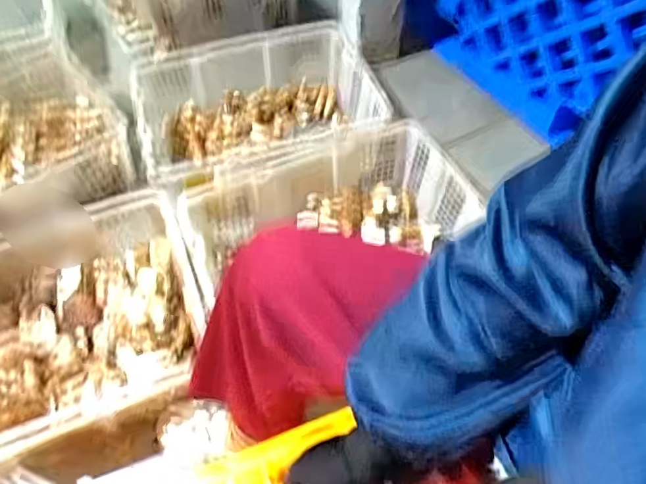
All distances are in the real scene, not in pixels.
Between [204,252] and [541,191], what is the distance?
1.943ft

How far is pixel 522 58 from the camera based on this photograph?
3.605ft

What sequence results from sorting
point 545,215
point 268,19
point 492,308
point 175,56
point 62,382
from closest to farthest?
1. point 545,215
2. point 492,308
3. point 62,382
4. point 175,56
5. point 268,19

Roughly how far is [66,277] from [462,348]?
0.723 metres

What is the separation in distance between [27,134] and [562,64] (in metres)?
1.104

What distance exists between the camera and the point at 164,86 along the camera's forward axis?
1.134 meters

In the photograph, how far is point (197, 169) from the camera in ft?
3.046

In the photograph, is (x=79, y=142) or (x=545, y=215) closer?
(x=545, y=215)

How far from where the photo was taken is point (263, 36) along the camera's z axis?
107.0 centimetres

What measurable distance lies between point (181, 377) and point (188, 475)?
22.4 cm

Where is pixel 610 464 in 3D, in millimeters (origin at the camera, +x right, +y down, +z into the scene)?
(129, 100, 225)

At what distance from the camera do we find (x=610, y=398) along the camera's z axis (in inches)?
9.30

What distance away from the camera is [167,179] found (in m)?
0.895

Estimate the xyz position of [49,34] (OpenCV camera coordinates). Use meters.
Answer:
(-0.612, -0.464, 1.118)

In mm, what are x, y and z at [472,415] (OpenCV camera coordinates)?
(111, 130, 373)

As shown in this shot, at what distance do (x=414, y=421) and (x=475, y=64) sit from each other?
1.006m

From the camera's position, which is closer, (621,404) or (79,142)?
(621,404)

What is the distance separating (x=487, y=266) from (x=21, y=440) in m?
0.613

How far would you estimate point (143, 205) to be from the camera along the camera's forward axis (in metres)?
0.862

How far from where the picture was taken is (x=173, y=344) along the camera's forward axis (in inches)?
32.57

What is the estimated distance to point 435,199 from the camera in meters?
0.961

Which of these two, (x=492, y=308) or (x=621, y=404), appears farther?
(x=492, y=308)

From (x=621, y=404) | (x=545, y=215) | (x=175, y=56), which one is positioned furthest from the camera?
(x=175, y=56)
